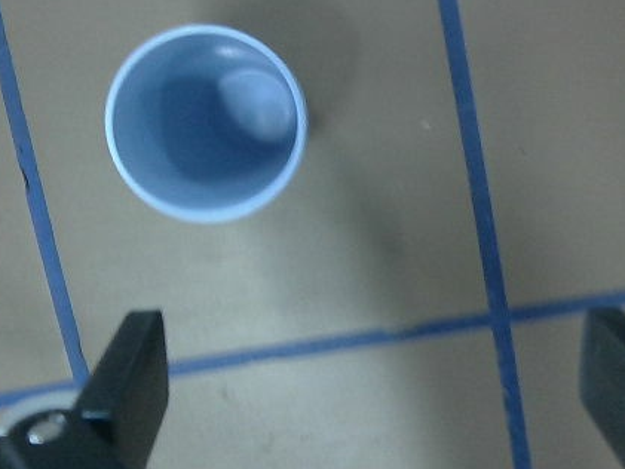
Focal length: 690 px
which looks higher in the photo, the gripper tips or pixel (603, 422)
the gripper tips
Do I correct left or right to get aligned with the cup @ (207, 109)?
left
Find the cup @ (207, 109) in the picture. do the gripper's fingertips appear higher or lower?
lower
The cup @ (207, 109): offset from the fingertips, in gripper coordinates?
left: 79 mm, up: 21 mm, forward: 221 mm
